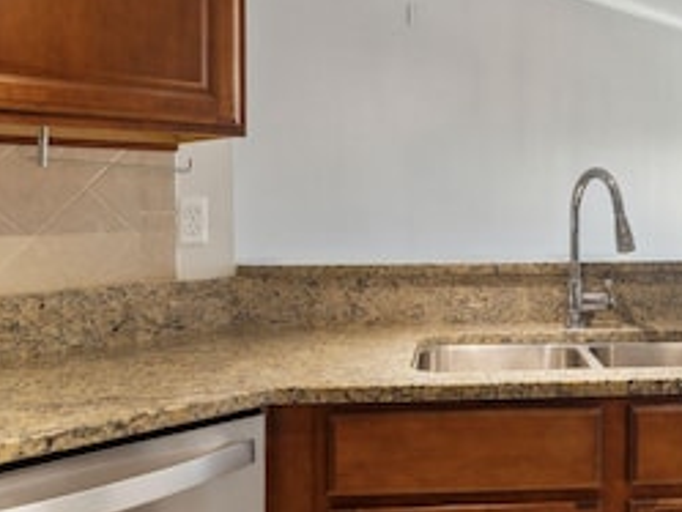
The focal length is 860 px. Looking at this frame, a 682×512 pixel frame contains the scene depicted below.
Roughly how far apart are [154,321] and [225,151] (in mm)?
471

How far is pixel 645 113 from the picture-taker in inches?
232

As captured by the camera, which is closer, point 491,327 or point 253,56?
point 491,327

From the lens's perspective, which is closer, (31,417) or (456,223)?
(31,417)

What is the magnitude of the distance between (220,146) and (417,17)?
242 cm

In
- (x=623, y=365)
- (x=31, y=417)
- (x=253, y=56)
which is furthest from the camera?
(x=253, y=56)

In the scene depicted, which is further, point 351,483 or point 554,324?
point 554,324

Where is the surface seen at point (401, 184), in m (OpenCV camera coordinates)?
(0.32, -0.36, 4.40)

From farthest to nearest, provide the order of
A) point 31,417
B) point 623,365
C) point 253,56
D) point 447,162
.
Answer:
point 447,162 → point 253,56 → point 623,365 → point 31,417

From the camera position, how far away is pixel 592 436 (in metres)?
1.53

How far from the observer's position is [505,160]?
4923 mm

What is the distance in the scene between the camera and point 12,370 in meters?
1.90

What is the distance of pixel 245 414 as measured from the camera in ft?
5.21

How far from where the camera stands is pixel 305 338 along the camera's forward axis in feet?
7.07

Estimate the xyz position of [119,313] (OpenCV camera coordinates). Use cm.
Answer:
(-48, 13, 214)

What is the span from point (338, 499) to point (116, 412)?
41 cm

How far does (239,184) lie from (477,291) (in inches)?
66.8

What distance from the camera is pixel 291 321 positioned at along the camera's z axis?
7.69 ft

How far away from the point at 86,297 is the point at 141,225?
0.71 feet

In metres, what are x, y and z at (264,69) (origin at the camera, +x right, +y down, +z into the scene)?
(-0.31, -0.81, 3.84)

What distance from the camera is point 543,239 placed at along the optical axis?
5.17 m

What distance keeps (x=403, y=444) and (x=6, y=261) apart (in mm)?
967

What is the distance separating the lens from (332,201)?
13.5ft
